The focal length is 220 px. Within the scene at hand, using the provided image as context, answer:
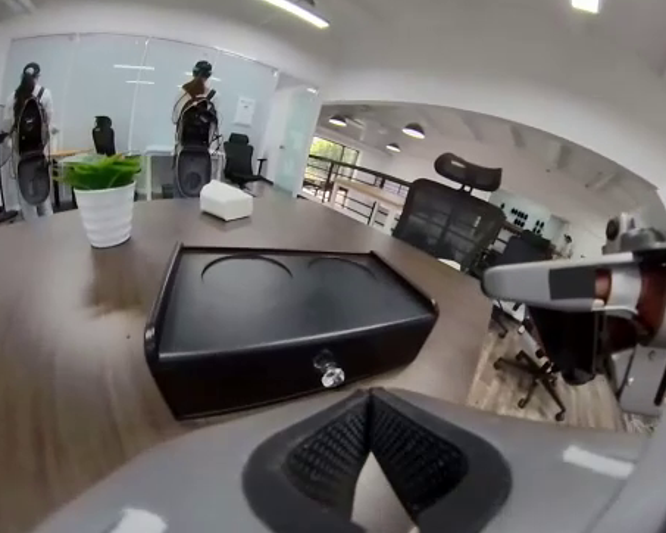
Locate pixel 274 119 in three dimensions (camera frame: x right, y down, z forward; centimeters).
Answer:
(-117.5, -280.3, 387.3)

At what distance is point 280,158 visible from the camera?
4372 millimetres

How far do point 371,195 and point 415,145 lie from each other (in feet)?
9.24

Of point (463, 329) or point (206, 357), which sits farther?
point (463, 329)

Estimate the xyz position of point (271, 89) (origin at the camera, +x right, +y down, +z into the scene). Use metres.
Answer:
(-1.159, -3.131, 3.376)

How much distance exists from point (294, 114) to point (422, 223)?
418.7 cm

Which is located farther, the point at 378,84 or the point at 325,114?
the point at 325,114

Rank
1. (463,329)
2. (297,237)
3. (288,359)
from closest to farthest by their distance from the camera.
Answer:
(288,359) < (463,329) < (297,237)

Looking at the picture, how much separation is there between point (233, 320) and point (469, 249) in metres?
1.04

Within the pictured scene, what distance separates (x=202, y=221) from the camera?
477 mm

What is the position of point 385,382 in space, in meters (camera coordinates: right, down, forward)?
(0.052, 0.117, 0.202)

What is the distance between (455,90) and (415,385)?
3323 millimetres

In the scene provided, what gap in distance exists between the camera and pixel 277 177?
4.54 metres

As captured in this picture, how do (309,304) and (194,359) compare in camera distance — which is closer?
(194,359)

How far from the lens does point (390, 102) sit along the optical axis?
9.529 ft

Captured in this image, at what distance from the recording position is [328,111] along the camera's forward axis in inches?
171.71

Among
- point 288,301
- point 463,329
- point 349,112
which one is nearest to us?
point 288,301

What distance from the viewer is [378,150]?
454.8 cm

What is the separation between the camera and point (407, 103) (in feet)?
8.85

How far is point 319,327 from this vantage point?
0.16m

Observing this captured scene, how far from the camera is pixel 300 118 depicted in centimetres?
398.6

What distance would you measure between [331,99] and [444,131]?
2.22m

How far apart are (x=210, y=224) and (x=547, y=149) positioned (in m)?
4.37
